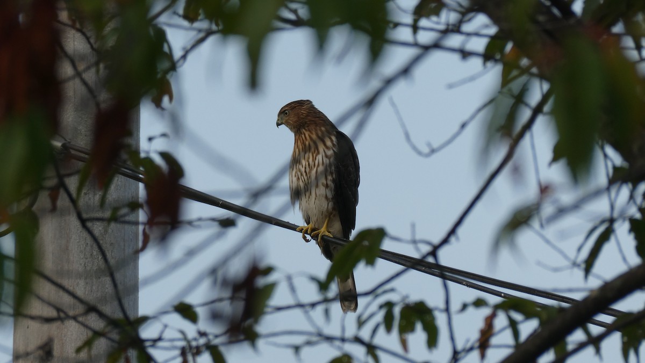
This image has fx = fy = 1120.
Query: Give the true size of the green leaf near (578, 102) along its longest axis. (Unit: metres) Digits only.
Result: 0.105
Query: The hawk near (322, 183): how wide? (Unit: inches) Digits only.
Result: 4.8
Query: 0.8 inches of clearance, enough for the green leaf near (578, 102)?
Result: no
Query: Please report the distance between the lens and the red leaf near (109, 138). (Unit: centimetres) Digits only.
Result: 89.6
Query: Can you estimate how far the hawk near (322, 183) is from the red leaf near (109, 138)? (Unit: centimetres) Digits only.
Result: 108.2
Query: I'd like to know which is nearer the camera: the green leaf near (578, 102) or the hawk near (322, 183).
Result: green leaf
